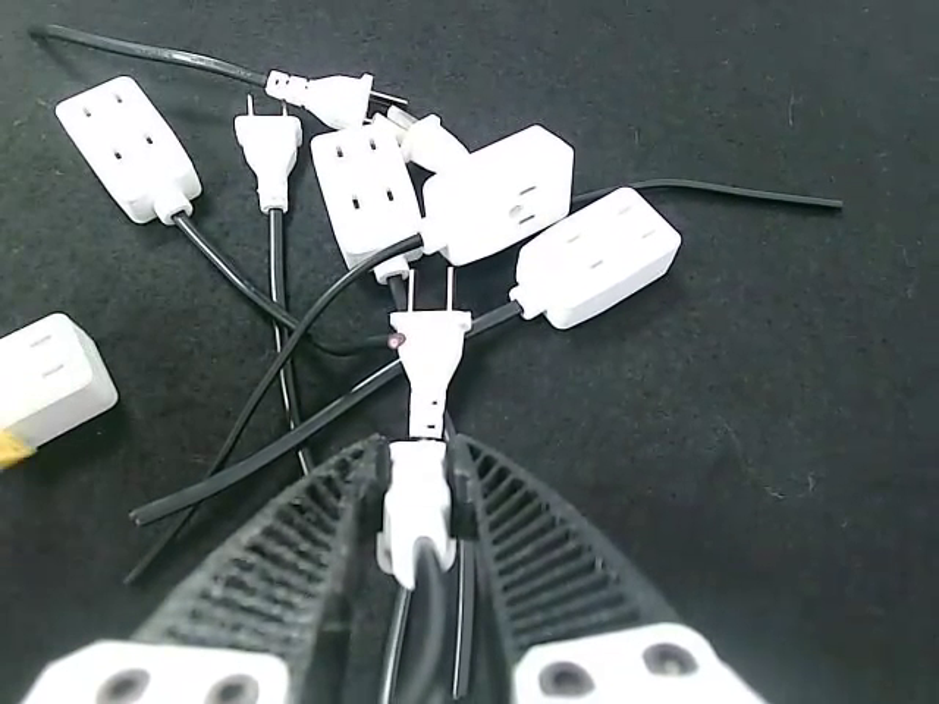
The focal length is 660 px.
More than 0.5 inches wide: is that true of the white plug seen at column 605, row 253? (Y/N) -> Y
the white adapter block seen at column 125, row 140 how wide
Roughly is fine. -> About 1 inch
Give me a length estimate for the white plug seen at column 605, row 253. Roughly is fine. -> About 2 inches
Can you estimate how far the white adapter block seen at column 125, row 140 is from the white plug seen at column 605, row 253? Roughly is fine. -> About 7 inches
